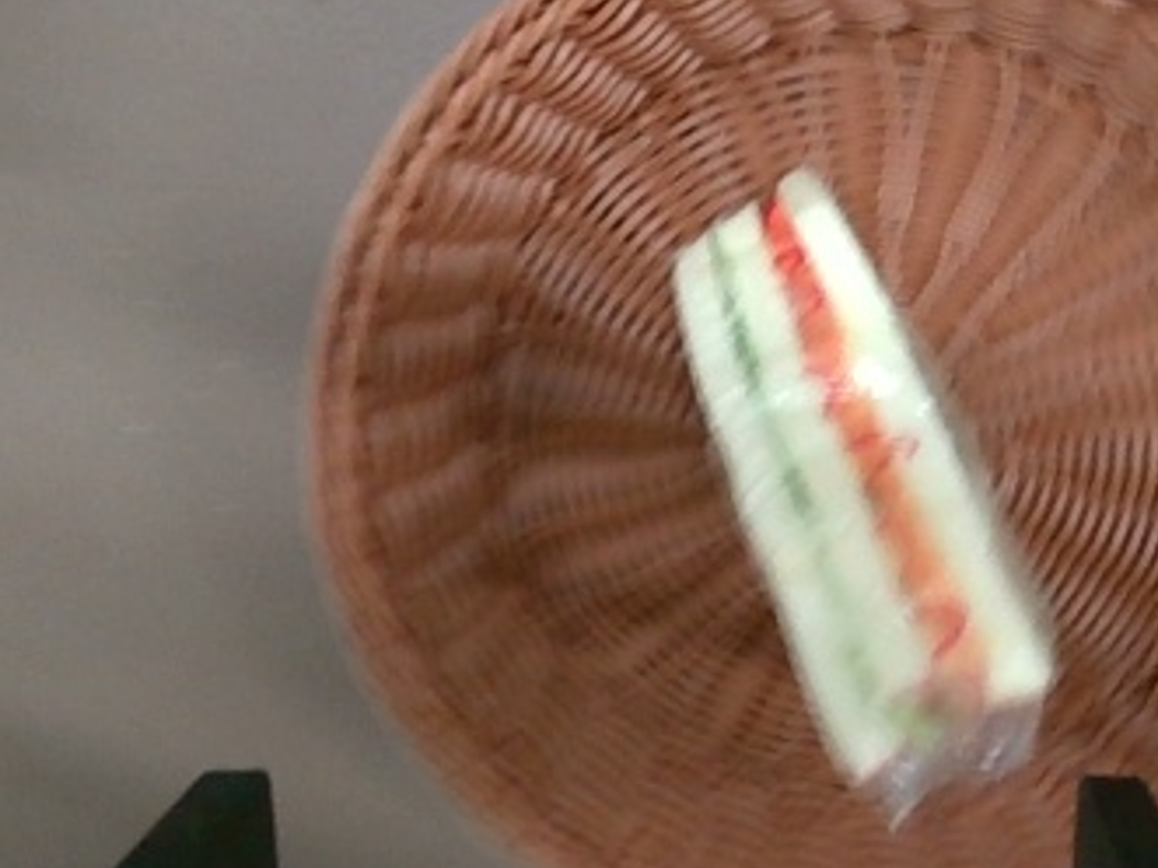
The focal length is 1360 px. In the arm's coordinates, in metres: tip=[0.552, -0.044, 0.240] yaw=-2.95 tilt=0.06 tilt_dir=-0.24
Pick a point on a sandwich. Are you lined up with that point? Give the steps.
Sandwich: at (865, 474)
Going straight down, the gripper lands at: (761, 502)
Offset right in the picture: about 0.024 m
Offset up in the picture: about 0.008 m
Picture right, in the arm's axes = (cos(yaw), sin(yaw)) = (cos(-2.95), sin(-2.95)) = (-0.982, -0.190)
Picture up, in the arm's axes = (-sin(yaw), cos(yaw)) = (0.190, -0.982)
Move = offset right * picture right + offset up * picture up = 0.024 * (-0.982, -0.190) + 0.008 * (0.190, -0.982) = (-0.022, -0.012) m
New position = tip + move = (0.552, -0.044) + (-0.022, -0.012) = (0.530, -0.056) m
Length of the move = sqrt((-0.022)^2 + (-0.012)^2) = 0.025 m
Lined up (within 0.02 m)? 0.025 >= 0.02, so no
